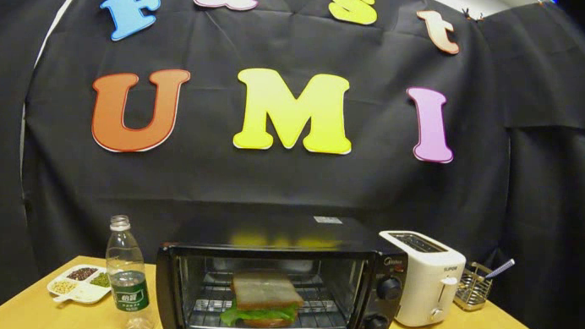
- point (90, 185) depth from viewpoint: 63.4 centimetres
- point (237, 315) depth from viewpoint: 30.6 centimetres
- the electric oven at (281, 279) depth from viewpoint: 39.4 centimetres
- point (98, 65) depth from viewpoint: 66.3 centimetres
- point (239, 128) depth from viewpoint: 75.4 centimetres
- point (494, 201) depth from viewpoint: 81.9 centimetres
